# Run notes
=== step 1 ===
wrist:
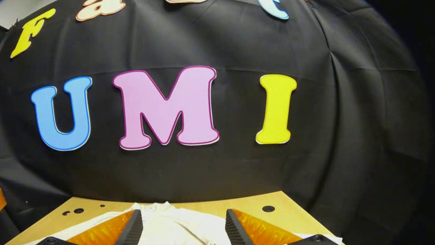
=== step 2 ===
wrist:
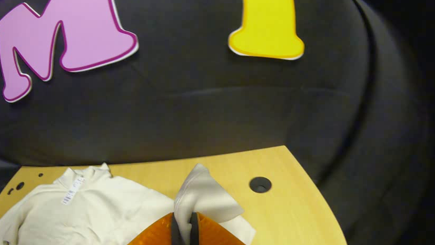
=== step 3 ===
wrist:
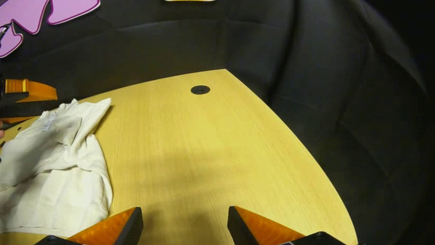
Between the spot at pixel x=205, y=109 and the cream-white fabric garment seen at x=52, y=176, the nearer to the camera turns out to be the cream-white fabric garment seen at x=52, y=176.
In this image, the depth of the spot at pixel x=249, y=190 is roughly 23.5cm.
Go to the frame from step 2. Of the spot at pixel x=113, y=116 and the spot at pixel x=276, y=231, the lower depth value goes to the spot at pixel x=276, y=231.
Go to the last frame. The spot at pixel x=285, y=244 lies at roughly 6.9cm from the camera.
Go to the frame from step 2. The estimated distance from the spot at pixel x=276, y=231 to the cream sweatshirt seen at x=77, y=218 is 43.3cm.
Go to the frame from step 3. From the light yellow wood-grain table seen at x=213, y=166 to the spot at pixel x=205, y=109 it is 17.5cm.
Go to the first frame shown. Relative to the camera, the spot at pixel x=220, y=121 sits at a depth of 62.1cm.
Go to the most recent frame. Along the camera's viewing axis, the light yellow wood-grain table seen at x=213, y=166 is 27.0cm out.
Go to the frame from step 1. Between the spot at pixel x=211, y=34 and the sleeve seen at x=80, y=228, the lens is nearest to the sleeve seen at x=80, y=228.
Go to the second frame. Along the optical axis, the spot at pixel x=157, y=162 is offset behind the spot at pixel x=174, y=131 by 6.1cm.
